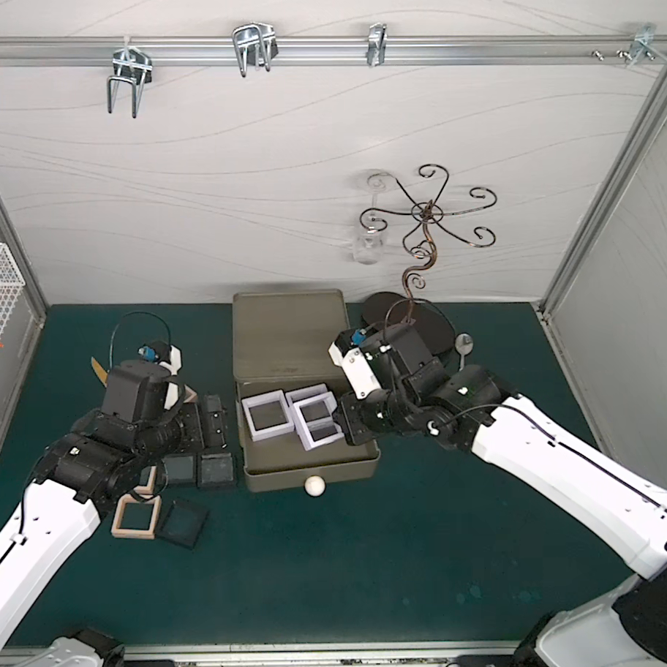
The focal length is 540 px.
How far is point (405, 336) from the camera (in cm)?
59.3
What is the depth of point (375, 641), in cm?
81.1
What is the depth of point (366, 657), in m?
0.786
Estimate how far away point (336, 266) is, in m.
1.164
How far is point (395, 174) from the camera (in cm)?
99.7
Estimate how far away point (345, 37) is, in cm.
82.8
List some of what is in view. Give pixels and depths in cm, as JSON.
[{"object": "metal hook", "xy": [643, 39], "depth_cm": 78.0}, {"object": "aluminium top rail", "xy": [375, 46], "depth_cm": 80.0}, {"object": "metal single hook", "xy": [377, 44], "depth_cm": 80.3}, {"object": "clear wine glass", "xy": [374, 183], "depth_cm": 97.4}]
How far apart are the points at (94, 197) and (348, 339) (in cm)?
62.1
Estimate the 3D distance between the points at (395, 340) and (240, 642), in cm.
53.5
